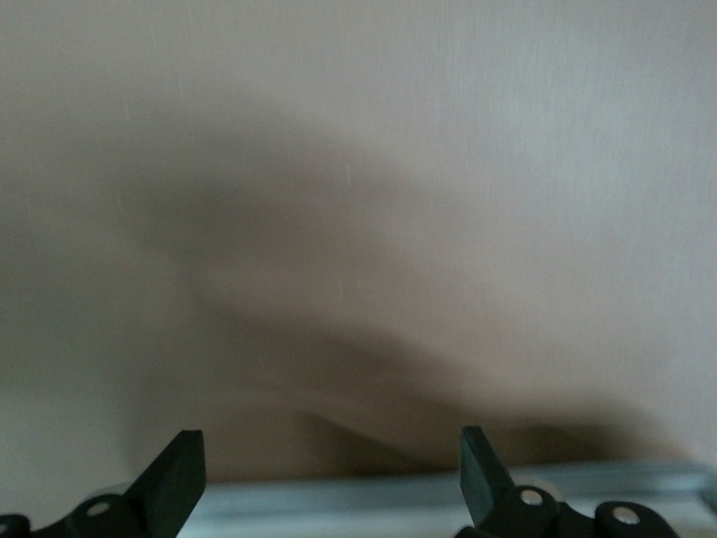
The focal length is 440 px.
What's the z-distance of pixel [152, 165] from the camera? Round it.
16 cm

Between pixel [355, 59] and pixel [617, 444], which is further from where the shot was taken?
Pixel [617, 444]

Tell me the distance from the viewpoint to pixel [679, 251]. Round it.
16 cm

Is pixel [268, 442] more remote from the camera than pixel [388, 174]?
Yes

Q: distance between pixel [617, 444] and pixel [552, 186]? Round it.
12 cm

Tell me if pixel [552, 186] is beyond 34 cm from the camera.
No

